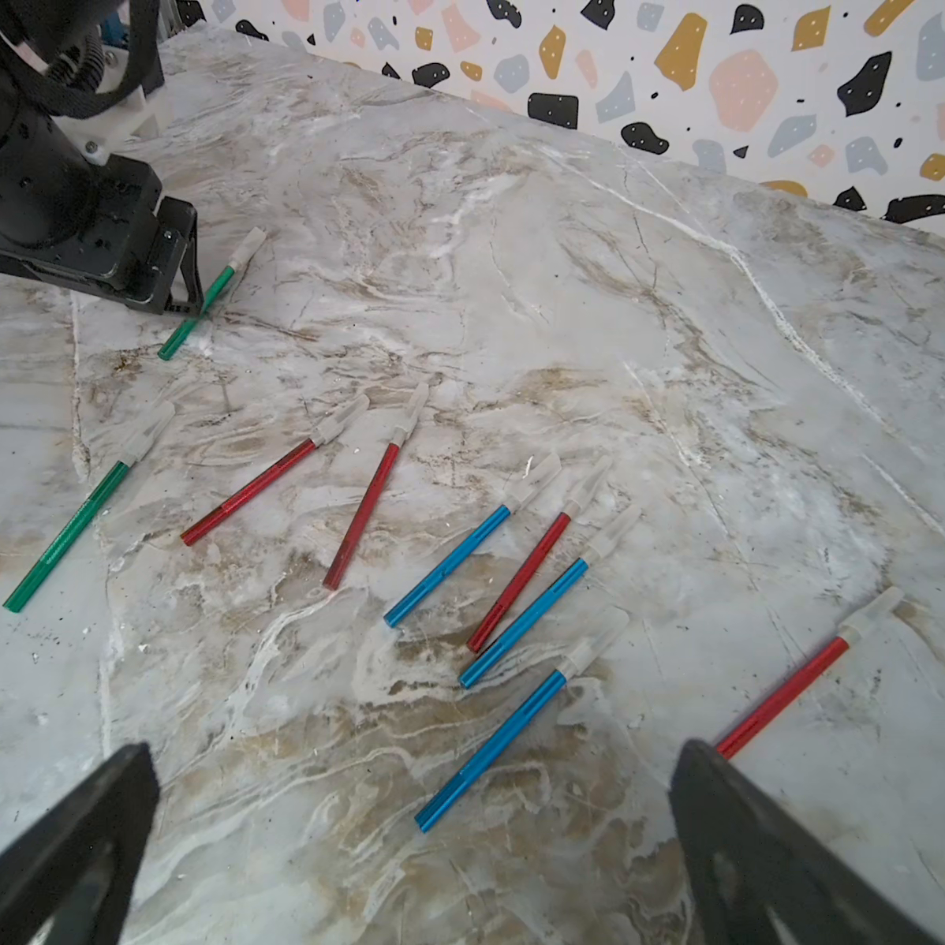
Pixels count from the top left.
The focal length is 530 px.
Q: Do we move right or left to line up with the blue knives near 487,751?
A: Right for the blue knives near 487,751.
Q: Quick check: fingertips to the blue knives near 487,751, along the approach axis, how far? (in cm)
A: The blue knives near 487,751: 10.6 cm.
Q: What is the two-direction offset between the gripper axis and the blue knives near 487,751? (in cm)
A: You'd move 3.2 cm right and 13.4 cm down.
